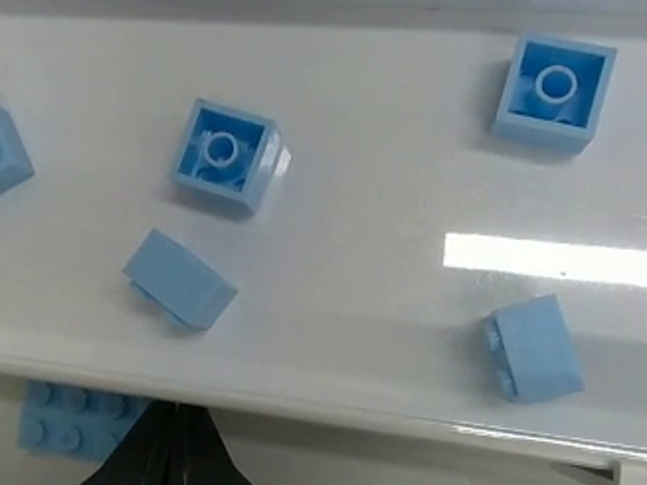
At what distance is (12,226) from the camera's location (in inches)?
6.13

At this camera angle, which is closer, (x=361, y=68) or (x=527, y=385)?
(x=527, y=385)

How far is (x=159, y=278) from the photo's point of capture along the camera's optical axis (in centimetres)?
13.5

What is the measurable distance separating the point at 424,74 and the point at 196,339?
0.216 ft

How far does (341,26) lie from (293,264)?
4.7cm

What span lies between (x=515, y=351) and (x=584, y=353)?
0.070 ft

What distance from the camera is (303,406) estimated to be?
0.453ft

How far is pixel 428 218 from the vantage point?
0.149 metres

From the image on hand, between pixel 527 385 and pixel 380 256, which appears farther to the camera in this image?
pixel 380 256

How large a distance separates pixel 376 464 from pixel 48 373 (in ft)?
0.211

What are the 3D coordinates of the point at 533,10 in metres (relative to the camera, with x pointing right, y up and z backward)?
(0.037, 0.041, -0.150)

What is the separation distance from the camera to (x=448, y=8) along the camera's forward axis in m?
0.153

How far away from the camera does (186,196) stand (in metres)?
0.154

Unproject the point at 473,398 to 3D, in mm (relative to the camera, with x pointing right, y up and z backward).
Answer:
(27, -28, -143)

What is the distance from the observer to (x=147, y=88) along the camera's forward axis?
0.158 metres

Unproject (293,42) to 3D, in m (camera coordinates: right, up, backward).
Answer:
(-0.006, 0.039, -0.157)

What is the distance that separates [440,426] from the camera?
13.7cm

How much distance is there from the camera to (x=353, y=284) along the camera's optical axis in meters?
0.148

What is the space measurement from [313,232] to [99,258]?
0.141ft

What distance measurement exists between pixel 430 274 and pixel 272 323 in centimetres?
3.0

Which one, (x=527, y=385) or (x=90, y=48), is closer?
(x=527, y=385)
